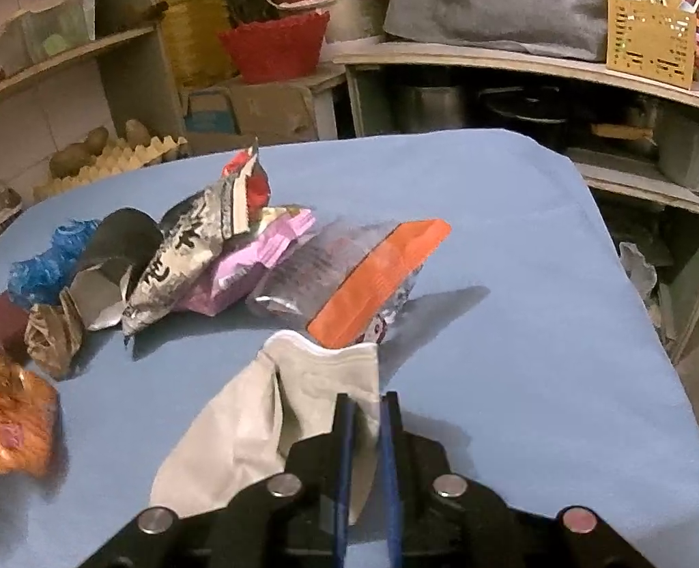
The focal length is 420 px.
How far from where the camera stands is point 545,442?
153mm

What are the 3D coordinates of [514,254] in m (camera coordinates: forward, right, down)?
(0.257, 0.106, -0.019)

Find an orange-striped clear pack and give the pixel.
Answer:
(377,276)

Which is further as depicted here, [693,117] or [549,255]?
[693,117]

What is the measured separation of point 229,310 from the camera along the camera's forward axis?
0.822 feet

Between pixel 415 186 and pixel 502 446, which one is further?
pixel 415 186

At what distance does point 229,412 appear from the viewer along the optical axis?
13.2 centimetres

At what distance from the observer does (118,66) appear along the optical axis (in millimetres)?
774

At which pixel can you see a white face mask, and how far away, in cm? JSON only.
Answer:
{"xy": [253, 427], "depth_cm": 12.8}

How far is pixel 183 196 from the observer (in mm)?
397

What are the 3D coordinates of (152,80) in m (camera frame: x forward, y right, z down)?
(0.756, -0.426, -0.439)

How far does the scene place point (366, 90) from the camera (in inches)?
29.93

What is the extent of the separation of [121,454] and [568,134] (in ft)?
2.712

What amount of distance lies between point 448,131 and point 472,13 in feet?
1.362

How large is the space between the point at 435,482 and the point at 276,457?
65mm

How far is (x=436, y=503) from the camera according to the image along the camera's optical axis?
0.070m

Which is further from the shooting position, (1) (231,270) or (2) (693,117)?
(2) (693,117)

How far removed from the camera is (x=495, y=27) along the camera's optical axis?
636 millimetres
